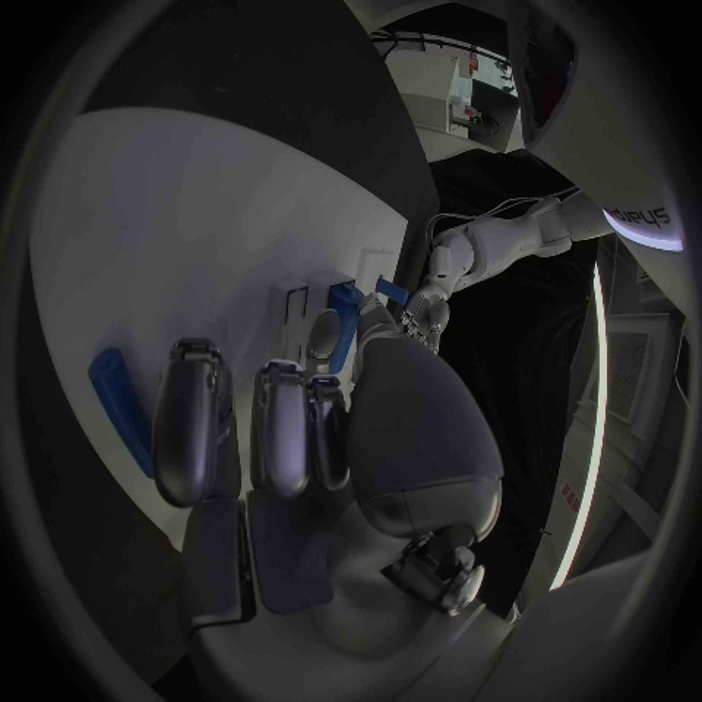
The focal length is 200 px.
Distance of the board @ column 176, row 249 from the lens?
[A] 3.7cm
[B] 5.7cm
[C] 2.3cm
[B] 5.7cm
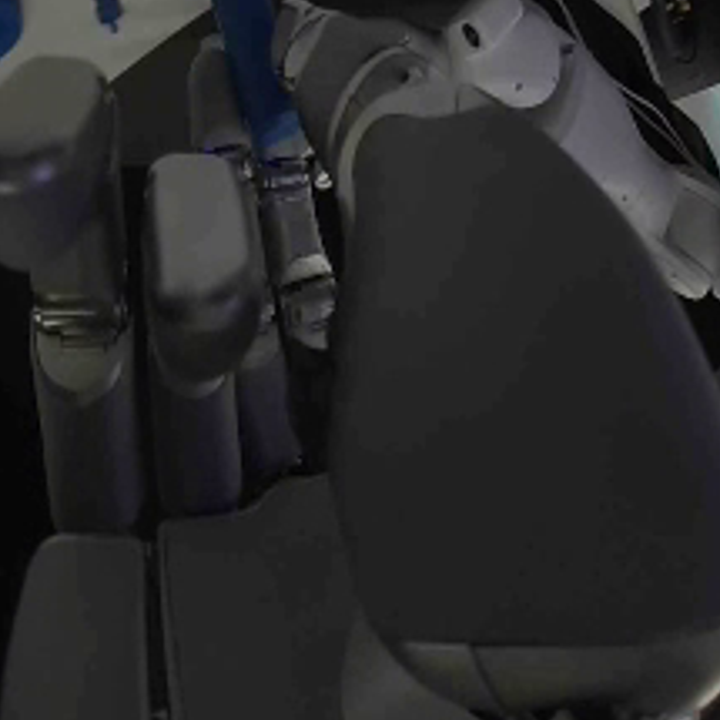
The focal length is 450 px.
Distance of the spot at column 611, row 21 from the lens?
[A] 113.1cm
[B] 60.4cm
[A] 113.1cm
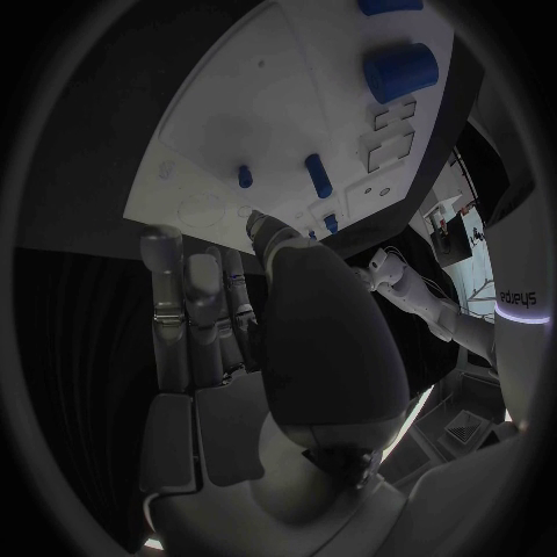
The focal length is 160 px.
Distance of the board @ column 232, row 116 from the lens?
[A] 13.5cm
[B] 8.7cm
[B] 8.7cm
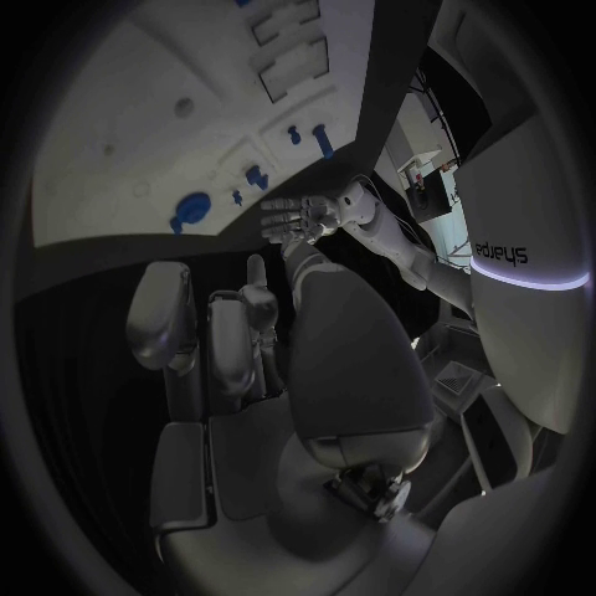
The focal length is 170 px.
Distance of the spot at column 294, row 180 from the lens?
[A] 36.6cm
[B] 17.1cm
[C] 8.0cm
[A] 36.6cm
